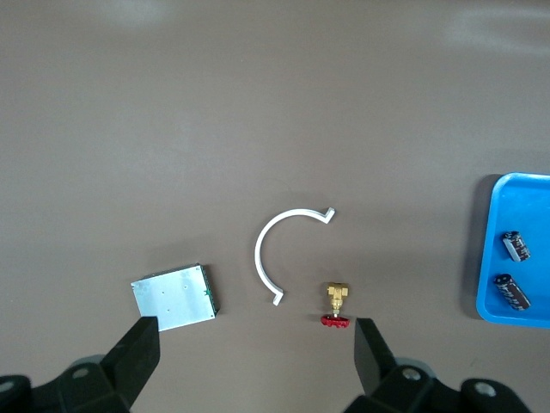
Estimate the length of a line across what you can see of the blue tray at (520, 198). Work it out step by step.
Actual size ≈ 26.1 cm
Opposite edges: (513, 173), (513, 323)
Size in pixels = 323 - 173 = 150 px
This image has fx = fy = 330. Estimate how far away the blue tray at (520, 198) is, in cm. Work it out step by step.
Depth = focal length * actual size / size in pixels = 330 * 26.1 / 150 = 57.4 cm
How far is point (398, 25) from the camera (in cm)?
57.0
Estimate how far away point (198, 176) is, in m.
0.60
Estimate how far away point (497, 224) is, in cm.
59.0
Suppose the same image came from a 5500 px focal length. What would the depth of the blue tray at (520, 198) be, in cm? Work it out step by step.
Depth = focal length * actual size / size in pixels = 5500 * 26.1 / 150 = 957.0 cm
